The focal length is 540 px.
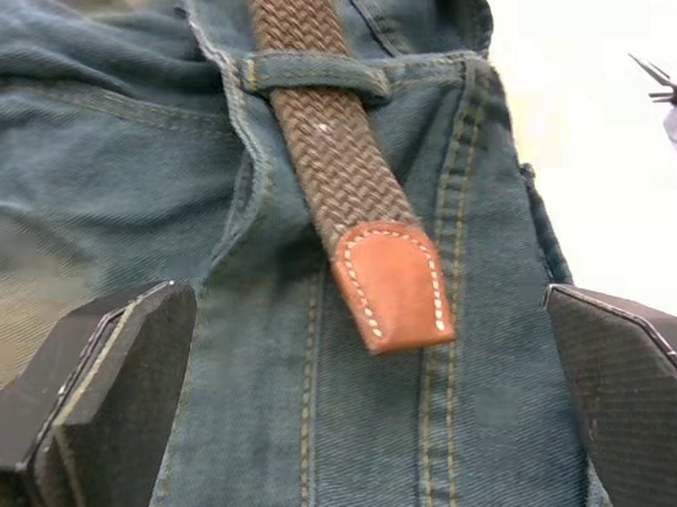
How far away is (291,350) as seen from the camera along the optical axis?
0.492 ft

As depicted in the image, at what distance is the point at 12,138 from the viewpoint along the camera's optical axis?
0.550ft

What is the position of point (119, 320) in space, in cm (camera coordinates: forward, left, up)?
(7.3, 3.0, -0.9)

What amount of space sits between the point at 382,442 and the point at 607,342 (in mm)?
76

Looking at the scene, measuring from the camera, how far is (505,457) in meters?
0.139

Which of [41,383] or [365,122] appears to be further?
[365,122]

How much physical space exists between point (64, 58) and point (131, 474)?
0.156 metres

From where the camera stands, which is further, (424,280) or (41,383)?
(424,280)

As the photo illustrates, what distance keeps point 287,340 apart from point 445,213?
6.7cm

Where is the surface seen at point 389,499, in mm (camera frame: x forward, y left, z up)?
(133, -13, -62)

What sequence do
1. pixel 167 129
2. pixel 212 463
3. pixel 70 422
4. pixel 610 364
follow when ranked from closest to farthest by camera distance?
pixel 70 422, pixel 610 364, pixel 212 463, pixel 167 129

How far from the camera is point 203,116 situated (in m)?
0.190

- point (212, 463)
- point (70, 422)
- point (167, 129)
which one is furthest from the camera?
point (167, 129)

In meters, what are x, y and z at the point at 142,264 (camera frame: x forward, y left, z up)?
(0.159, 0.058, -0.003)

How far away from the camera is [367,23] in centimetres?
22.2

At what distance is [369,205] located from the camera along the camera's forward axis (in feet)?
0.496

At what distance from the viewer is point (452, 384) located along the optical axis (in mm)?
149

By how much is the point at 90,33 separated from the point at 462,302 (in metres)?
0.154

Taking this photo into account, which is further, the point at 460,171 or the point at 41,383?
the point at 460,171

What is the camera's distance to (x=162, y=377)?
3.19 inches

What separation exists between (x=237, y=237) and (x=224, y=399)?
0.044 metres

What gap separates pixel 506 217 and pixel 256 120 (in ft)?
0.290

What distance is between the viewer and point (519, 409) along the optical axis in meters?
0.147
